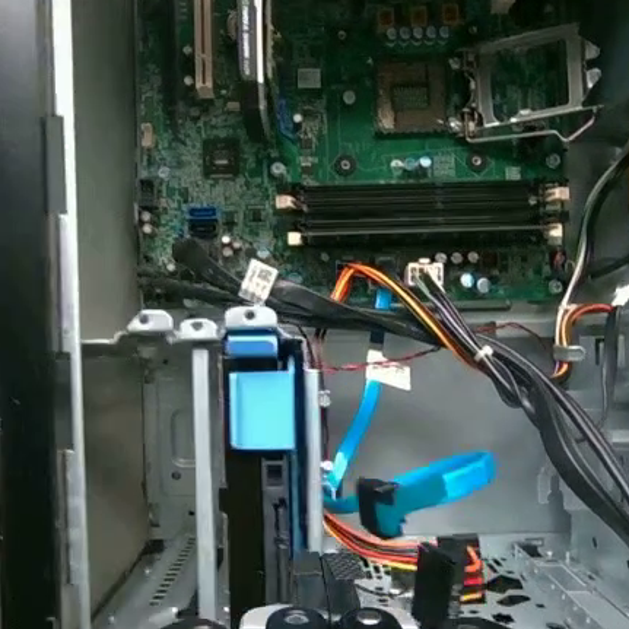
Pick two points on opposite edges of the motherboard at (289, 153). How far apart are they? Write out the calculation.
True size ≈ 24.3 cm
Edge pixels: (139, 153), (564, 153)
Size in the image = 564 - 139 = 425 px
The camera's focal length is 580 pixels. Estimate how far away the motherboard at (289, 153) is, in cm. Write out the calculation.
Distance from the camera = focal length · true size / size in the image = 580 · 24.3 / 425 = 33.2 cm
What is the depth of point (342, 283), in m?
0.295
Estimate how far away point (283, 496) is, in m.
0.200
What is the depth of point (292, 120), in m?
0.325
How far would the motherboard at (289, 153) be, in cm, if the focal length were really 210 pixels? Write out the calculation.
Distance from the camera = focal length · true size / size in the image = 210 · 24.3 / 425 = 12.0 cm
